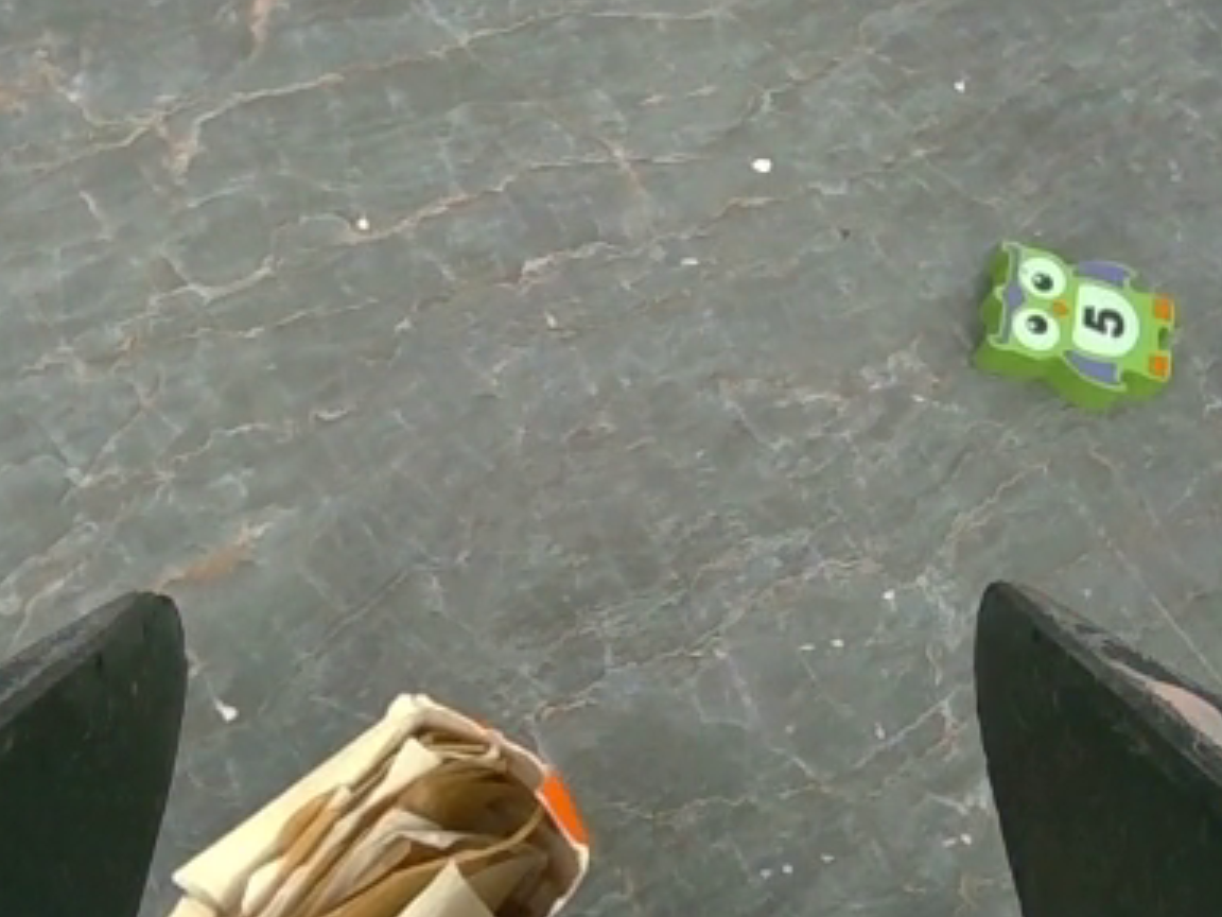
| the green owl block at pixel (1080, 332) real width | 7.0 centimetres |
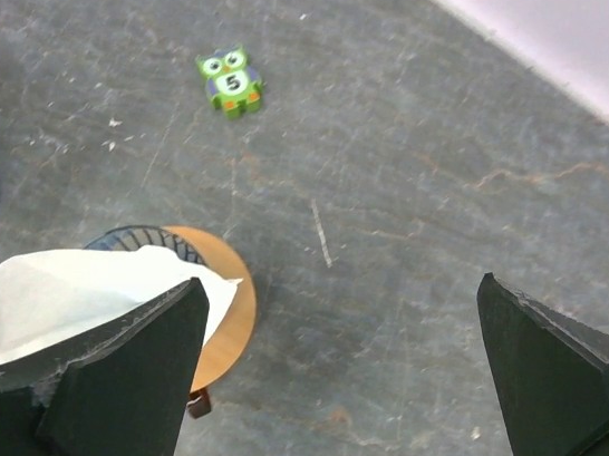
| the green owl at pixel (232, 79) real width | 5.2 centimetres |
